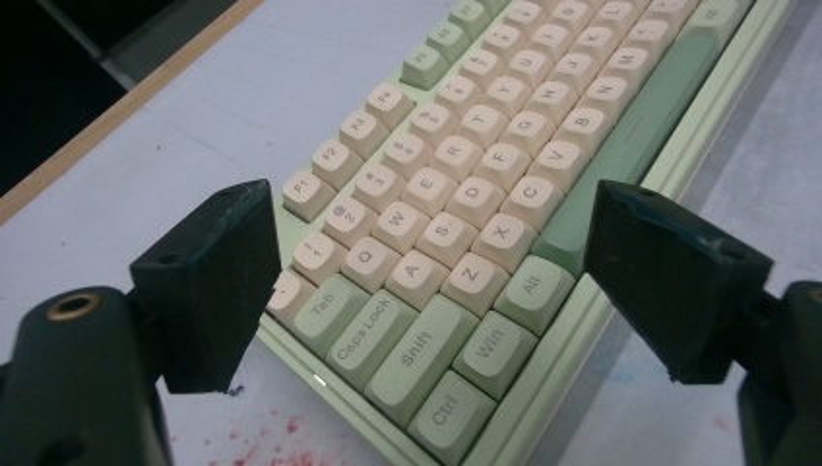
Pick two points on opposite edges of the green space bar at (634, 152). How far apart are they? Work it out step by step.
Real size ≈ 1.7 cm
Endpoints: (609, 136), (650, 162)
Size in pixels = √((650 - 609)² + (162 - 136)²) = 49 px
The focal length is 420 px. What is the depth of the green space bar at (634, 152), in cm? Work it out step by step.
Distance from the camera = focal length × real size / size in pixels = 420 × 1.7 / 49 = 14.6 cm
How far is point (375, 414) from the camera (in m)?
0.13
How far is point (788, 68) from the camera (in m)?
0.18
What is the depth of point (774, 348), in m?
0.06
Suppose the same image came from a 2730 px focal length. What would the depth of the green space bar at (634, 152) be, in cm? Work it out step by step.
Distance from the camera = focal length × real size / size in pixels = 2730 × 1.7 / 49 = 94.7 cm
